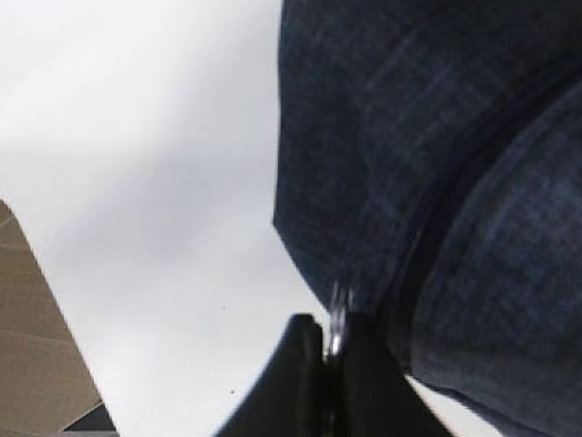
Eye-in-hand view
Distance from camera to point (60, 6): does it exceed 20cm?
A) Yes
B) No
A
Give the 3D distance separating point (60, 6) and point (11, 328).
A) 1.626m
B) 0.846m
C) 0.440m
B
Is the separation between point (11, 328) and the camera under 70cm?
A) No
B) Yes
A
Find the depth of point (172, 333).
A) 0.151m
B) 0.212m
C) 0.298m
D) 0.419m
C
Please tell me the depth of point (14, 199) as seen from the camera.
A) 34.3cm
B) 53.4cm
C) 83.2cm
A
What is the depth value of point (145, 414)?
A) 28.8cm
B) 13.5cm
A
